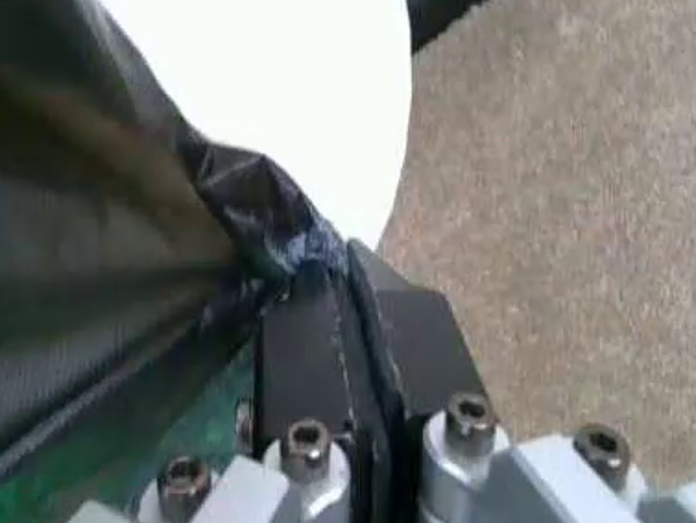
What distance is point x=469, y=516 from the camera at? Report lengths in millimeters.
approximately 92 millimetres
Can you measure point x=469, y=516 to point x=637, y=207? Report lengths in millimeters.
approximately 439 millimetres
Estimate the extra distance from the camera to point x=458, y=24 compared with point x=637, y=207. Report lengths in millimeters.
approximately 115 millimetres
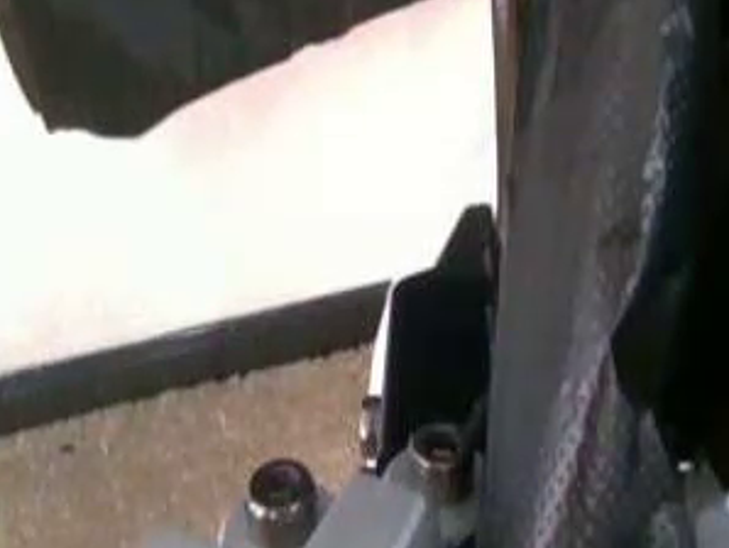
What distance is point x=713, y=529 from the camera at? Report lengths in millimeters.
approximately 82 millimetres
Can you measure the garbage bag located at x=576, y=402 to point x=103, y=255? Report lengths in millimeters.
approximately 408 millimetres
